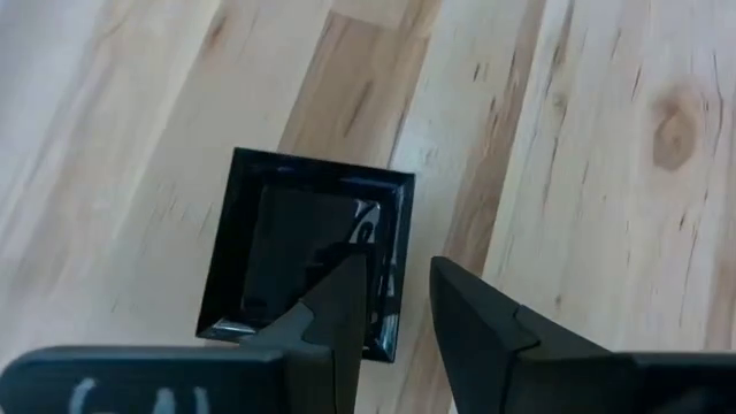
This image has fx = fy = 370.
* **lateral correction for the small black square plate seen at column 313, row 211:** Left
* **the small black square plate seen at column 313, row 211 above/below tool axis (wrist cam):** Up 1 cm
